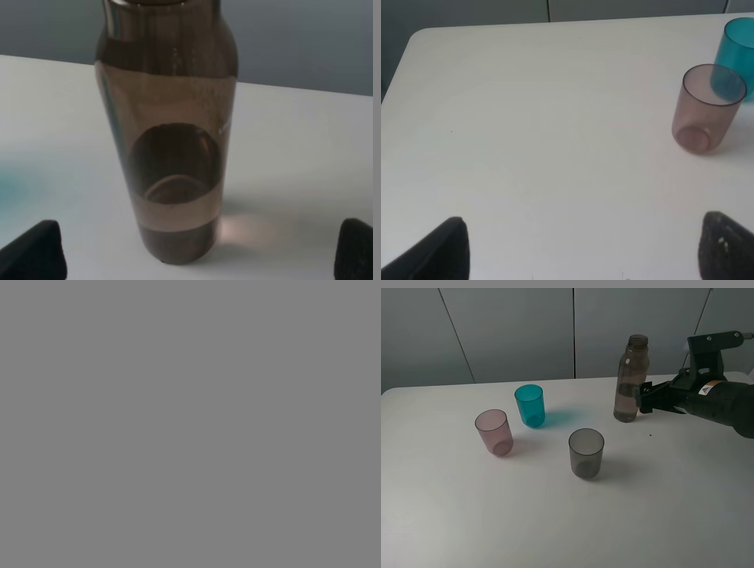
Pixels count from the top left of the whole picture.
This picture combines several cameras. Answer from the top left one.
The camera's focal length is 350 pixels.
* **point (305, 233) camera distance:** 30.2 centimetres
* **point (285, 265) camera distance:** 28.4 centimetres
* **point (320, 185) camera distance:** 33.4 centimetres
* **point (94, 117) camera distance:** 39.2 centimetres
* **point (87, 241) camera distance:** 29.8 centimetres
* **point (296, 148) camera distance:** 36.2 centimetres
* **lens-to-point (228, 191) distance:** 33.0 centimetres
